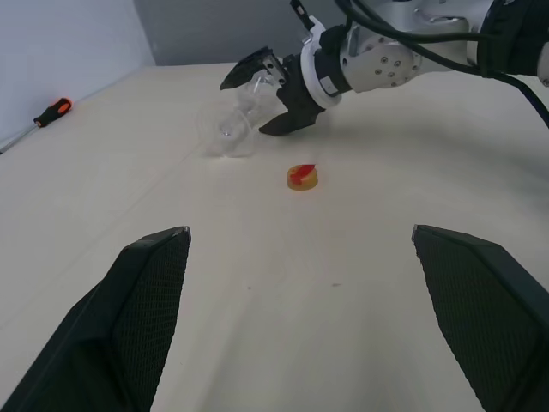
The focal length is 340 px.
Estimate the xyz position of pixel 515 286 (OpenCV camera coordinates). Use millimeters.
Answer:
(46, 15, 64)

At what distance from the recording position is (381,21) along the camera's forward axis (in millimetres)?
264

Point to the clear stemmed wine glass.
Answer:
(233, 124)

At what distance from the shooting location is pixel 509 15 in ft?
0.758

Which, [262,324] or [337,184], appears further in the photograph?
[337,184]

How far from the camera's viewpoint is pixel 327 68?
322mm

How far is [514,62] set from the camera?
0.242 metres

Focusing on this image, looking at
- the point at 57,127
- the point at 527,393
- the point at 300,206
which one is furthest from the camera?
the point at 57,127

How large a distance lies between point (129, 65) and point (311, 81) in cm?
57.7

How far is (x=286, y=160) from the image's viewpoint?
358 millimetres

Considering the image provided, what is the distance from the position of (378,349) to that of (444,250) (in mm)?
125

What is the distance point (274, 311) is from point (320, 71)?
0.231 metres

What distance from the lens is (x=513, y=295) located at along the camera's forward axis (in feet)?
0.205

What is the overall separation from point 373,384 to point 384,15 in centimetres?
26.8

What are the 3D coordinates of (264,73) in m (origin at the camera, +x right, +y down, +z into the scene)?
(-0.012, -0.141, 0.355)

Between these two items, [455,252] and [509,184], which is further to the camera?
[509,184]

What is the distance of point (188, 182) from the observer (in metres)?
0.358

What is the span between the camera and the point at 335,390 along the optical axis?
0.175 metres
